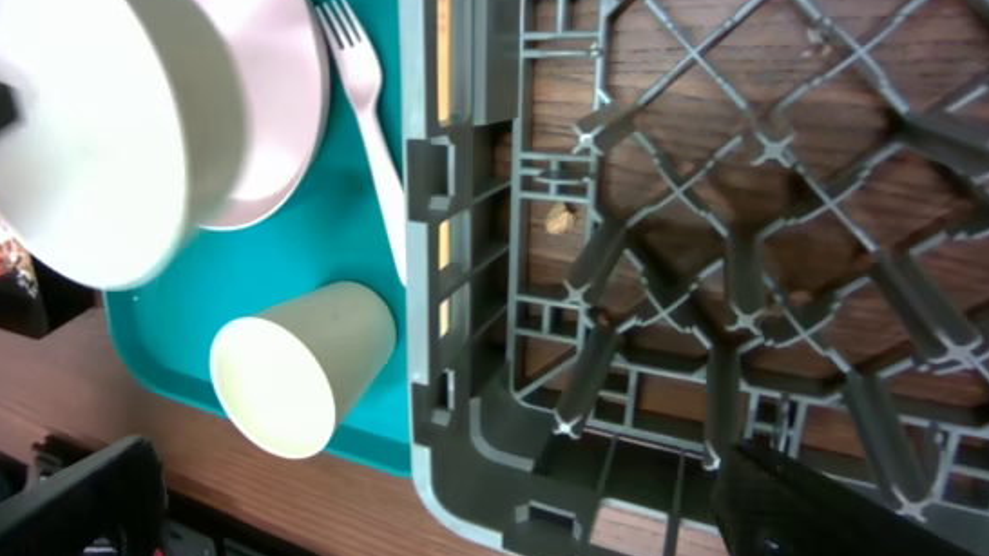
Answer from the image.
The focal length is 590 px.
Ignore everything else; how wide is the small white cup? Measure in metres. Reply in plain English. The estimated width of the small white cup is 0.067 meters.
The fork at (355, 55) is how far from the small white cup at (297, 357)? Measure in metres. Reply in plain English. The small white cup at (297, 357) and the fork at (355, 55) are 0.155 meters apart.
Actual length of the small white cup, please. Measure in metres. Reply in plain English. The overall length of the small white cup works out to 0.098 meters.
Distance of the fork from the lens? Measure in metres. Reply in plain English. The depth at the fork is 0.302 meters.
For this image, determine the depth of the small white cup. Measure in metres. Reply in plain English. Along the camera's viewing axis, the small white cup is 0.276 meters out.
